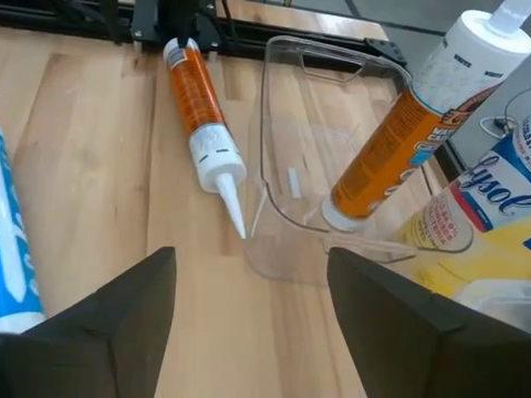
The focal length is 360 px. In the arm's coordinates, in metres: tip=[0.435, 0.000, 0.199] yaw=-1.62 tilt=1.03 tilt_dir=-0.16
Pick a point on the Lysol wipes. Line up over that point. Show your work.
Lysol wipes: at (511, 189)
Going straight down, the gripper lands at: (185, 390)
Error right in the picture ≈ 0.213 m
Error up in the picture ≈ 0.112 m
Picture right, in the arm's axes = (cos(yaw), sin(yaw)) = (cos(-1.62), sin(-1.62)) = (-0.049, -0.999)
Picture up, in the arm's axes = (-sin(yaw), cos(yaw)) = (0.999, -0.049)
Move = error right * picture right + error up * picture up = 0.213 * (-0.049, -0.999) + 0.112 * (0.999, -0.049) = (0.101, -0.218) m
Target = tip + move = (0.435, 0.000) + (0.101, -0.218) = (0.536, -0.218) m
Distance to move = sqrt(0.101^2 + (-0.218)^2) = 0.240 m
Lined up to begin with (within 0.02 m)? 0.240 >= 0.02, so no
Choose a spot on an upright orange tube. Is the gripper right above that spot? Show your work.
Upright orange tube: at (402, 132)
Going straight down, the gripper lands at: (185, 390)
Error right in the picture ≈ 0.144 m
Error up in the picture ≈ 0.162 m
Picture right, in the arm's axes = (cos(yaw), sin(yaw)) = (cos(-1.62), sin(-1.62)) = (-0.049, -0.999)
Picture up, in the arm's axes = (-sin(yaw), cos(yaw)) = (0.999, -0.049)
Move = error right * picture right + error up * picture up = 0.144 * (-0.049, -0.999) + 0.162 * (0.999, -0.049) = (0.155, -0.152) m
Target = tip + move = (0.435, 0.000) + (0.155, -0.152) = (0.590, -0.152) m
Distance to move = sqrt(0.155^2 + (-0.152)^2) = 0.217 m
Lined up (within 0.02 m)? 0.217 >= 0.02, so no
